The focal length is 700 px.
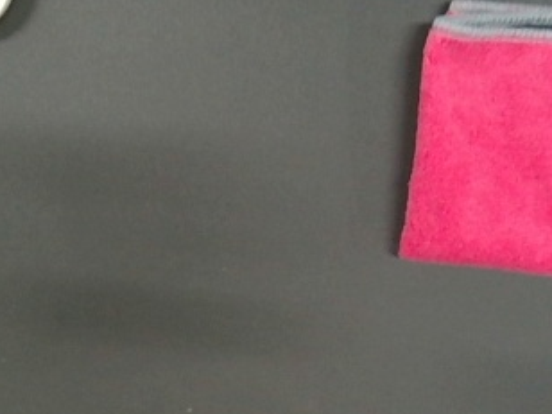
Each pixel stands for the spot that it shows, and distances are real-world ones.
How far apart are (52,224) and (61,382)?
0.100 m

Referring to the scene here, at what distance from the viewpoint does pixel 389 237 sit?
36.5 cm

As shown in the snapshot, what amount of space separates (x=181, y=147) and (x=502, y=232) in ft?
0.545

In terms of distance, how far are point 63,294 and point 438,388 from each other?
21.9cm

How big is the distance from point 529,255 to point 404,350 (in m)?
0.083

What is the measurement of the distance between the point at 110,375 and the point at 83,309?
0.044 m

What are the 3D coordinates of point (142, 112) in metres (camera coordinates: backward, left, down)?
(-0.364, 0.070, -0.049)

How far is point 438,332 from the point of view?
37.5cm

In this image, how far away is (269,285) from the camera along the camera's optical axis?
0.379m

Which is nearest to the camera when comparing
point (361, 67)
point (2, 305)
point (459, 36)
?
point (459, 36)

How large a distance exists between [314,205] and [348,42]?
0.082 metres

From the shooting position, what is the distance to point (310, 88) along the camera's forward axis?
0.352 metres

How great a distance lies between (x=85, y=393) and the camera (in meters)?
0.407

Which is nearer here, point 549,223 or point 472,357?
point 549,223

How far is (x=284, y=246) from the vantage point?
1.222ft

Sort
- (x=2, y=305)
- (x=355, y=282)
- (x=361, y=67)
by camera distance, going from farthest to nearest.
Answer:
(x=2, y=305), (x=355, y=282), (x=361, y=67)

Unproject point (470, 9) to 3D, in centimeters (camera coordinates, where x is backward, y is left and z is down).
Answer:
(-33.0, -8.8, -8.9)

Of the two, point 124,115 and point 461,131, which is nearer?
point 461,131

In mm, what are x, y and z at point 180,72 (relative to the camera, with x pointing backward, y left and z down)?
(-357, 49, -68)

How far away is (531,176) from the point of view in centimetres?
33.8

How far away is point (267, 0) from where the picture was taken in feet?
1.132

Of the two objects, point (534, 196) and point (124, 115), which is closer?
point (534, 196)

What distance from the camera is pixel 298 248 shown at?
1.221 feet
